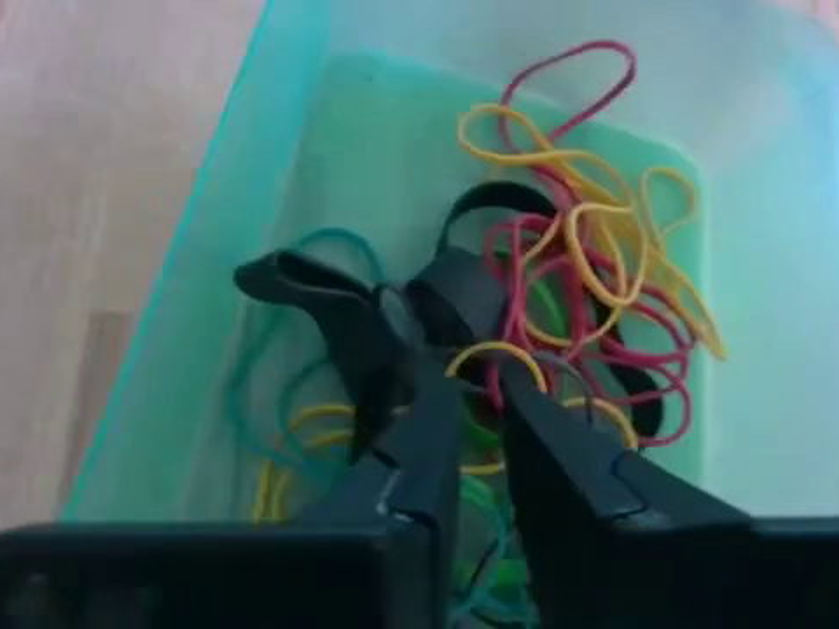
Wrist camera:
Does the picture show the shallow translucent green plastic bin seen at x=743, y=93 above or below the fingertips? above
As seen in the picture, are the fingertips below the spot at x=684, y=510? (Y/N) N
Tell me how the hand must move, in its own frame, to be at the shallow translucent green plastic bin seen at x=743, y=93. right by 13.6cm, then up by 5.8cm, then forward by 19.8cm
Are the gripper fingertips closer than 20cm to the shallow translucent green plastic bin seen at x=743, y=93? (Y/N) N
